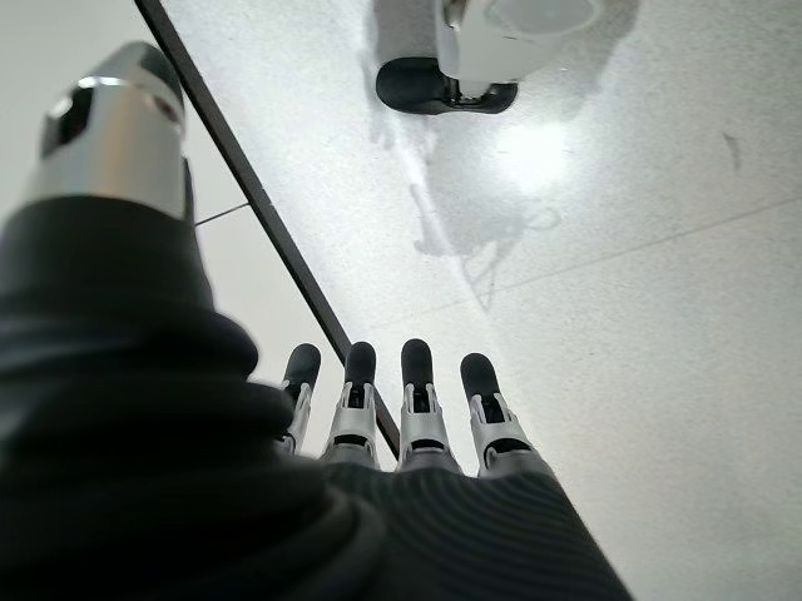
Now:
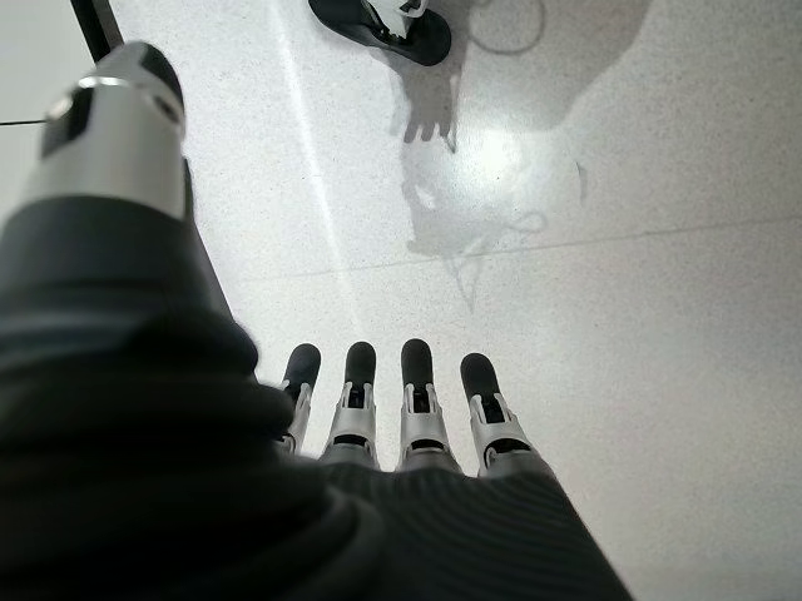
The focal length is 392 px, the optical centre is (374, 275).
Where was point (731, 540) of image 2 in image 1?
out of view
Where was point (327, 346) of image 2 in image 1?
hidden
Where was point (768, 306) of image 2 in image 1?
out of view
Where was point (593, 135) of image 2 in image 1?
[751, 109]
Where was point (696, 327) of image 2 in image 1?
out of view
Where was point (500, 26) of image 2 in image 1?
[626, 24]
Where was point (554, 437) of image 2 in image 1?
[753, 444]
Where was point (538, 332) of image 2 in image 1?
[718, 331]
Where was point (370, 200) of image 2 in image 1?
[500, 229]
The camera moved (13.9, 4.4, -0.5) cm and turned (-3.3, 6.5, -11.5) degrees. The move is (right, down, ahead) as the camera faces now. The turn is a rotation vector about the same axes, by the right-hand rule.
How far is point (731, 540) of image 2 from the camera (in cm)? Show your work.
Same point in image 1: out of view, so can't triangulate
Depth ~ 77.5 cm
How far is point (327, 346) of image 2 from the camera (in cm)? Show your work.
Same point in image 1: hidden, so can't triangulate
Depth ~ 72.0 cm
